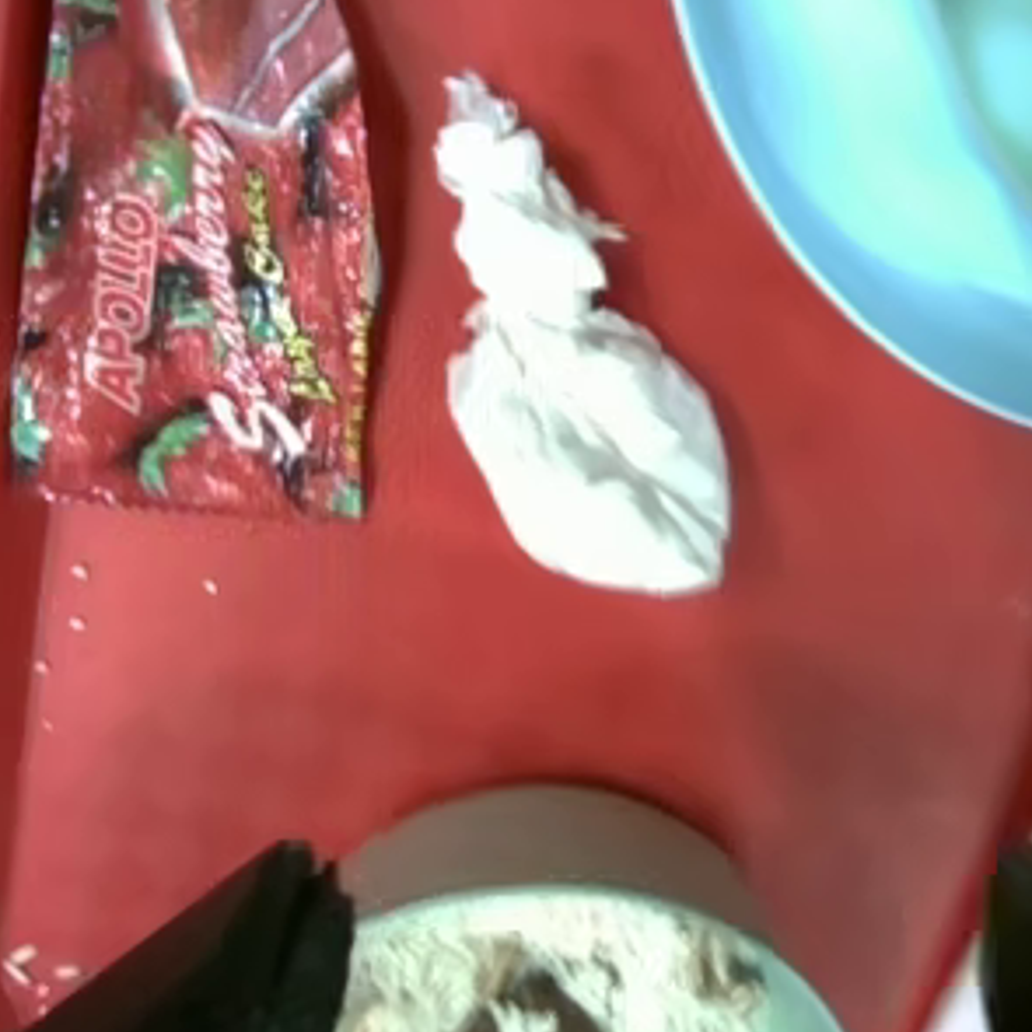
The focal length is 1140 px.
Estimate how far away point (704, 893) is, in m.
0.200
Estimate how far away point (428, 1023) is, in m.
0.228
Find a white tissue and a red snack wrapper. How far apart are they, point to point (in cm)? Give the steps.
White tissue: at (578, 411), depth ≈ 18.0 cm
Red snack wrapper: at (197, 250), depth ≈ 18.5 cm
Difference in the image plane ≈ 6.8 cm
Depth difference = 18.5 - 18.0 = 0.5 cm
Straight-line distance = √(difference in the image plane² + depth difference²) = √(6.8² + 0.5²) = 6.8 cm
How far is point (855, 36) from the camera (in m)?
0.175
